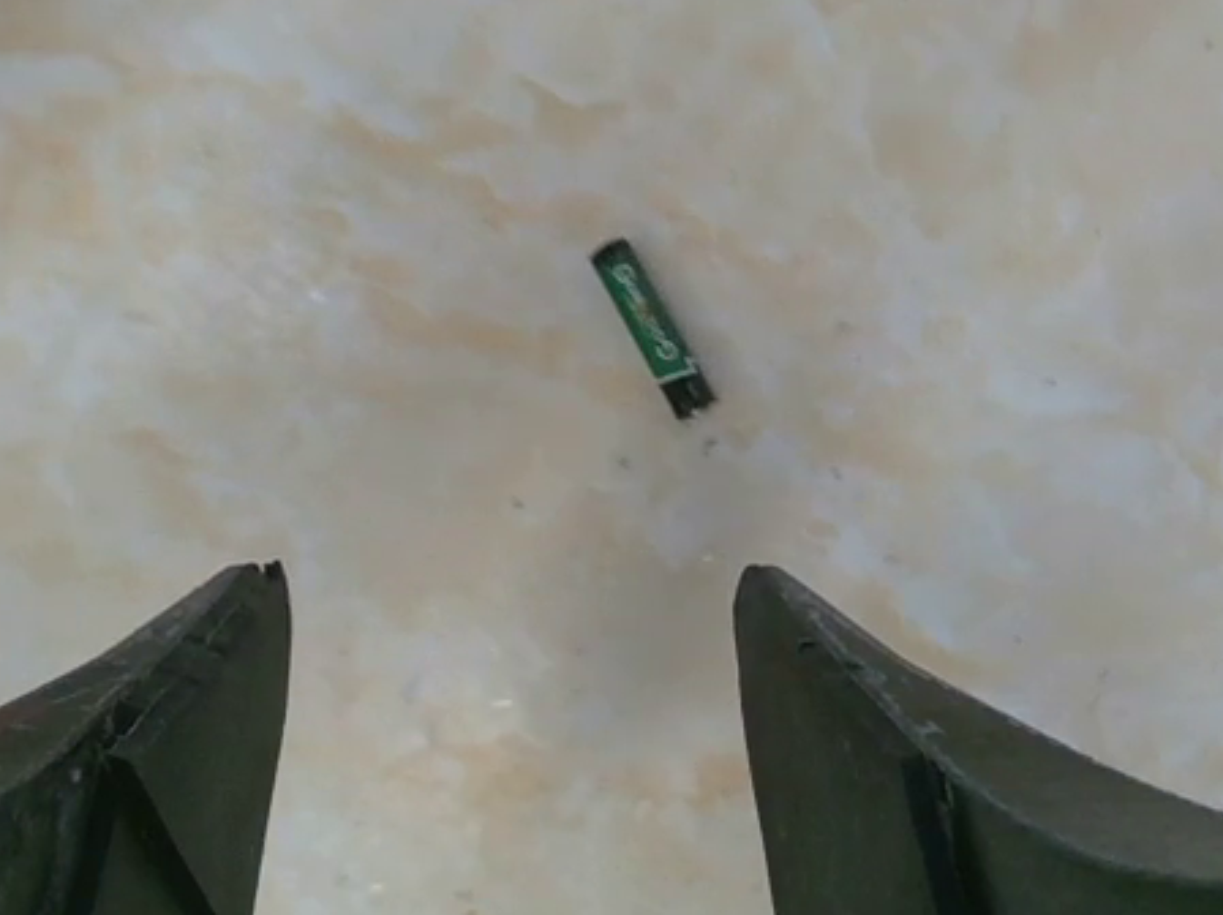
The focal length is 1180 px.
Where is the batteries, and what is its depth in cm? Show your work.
Pixel: (652, 328)
Endpoints: (607, 247), (697, 409)
Size in pixels = √((697 − 607)² + (409 − 247)²) = 185 px
Real size ≈ 4.1 cm
Depth = focal length × real size / size in pixels = 1180 × 4.1 / 185 = 26.2 cm
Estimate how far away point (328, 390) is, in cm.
28.2
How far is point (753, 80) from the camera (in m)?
0.271
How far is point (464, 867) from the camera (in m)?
0.265
